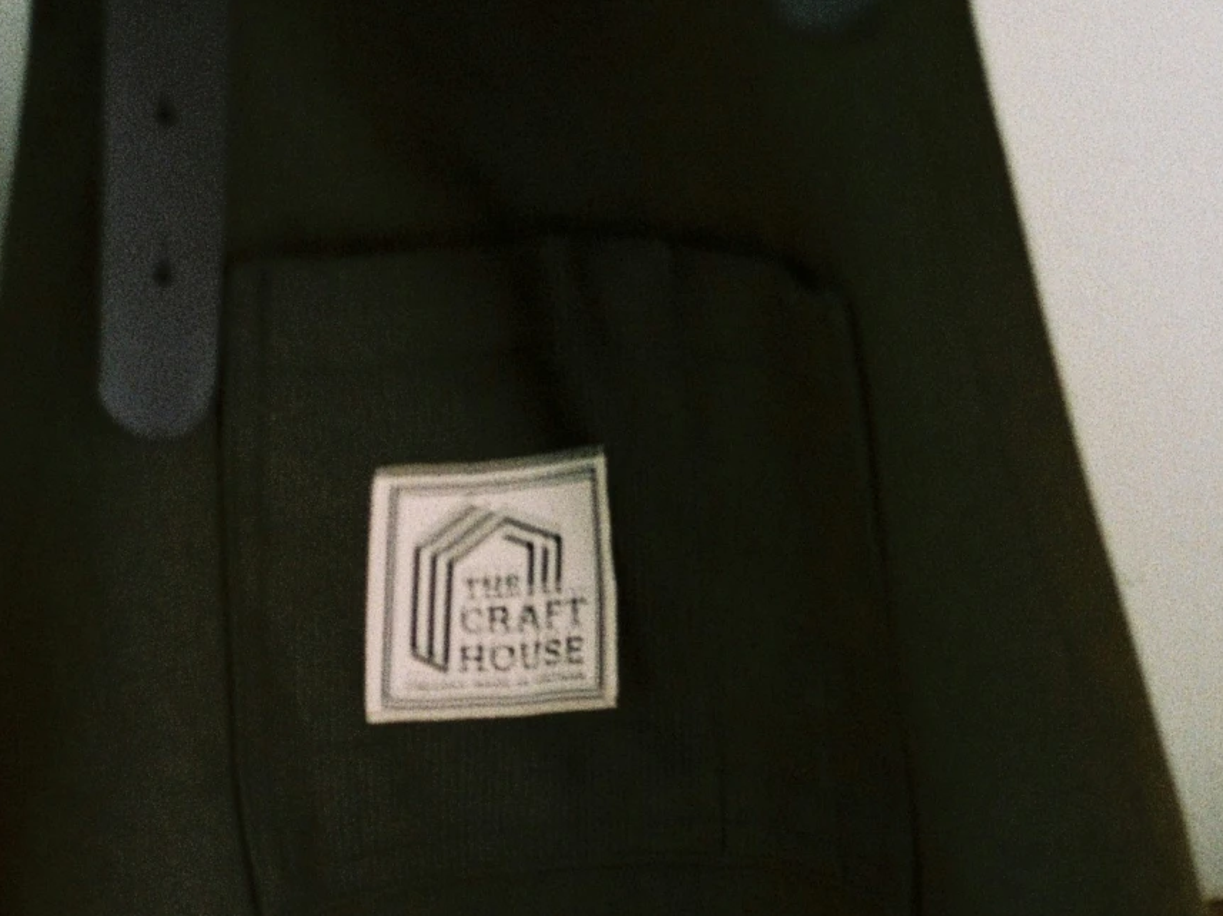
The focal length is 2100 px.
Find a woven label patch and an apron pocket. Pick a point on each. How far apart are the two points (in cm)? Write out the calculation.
Woven label patch: at (493, 591), depth ≈ 57.7 cm
Apron pocket: at (557, 571), depth ≈ 57.9 cm
Difference in the image plane ≈ 1.8 cm
Depth difference = 57.9 - 57.7 = 0.2 cm
Distance = sqrt(difference in the image plane^2 + depth difference^2) = sqrt(1.8^2 + 0.2^2) = 1.8 cm
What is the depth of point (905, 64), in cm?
54.8
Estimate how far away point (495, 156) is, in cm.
59.6
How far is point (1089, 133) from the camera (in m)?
0.744
